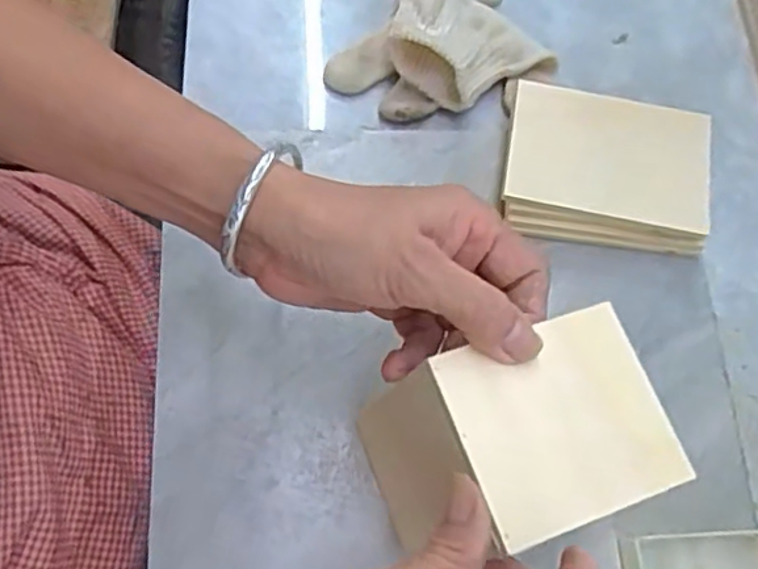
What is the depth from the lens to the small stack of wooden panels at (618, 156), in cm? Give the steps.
Edge pixels: (505, 156), (710, 186)
Actual span parallel to the image plane ≈ 11.7 cm
Span in pixels = √((710 − 505)² + (186 − 156)²) = 207 px
Focal length ≈ 750 px
Distance = focal length × actual span / span in pixels = 750 × 11.7 / 207 = 42.4 cm
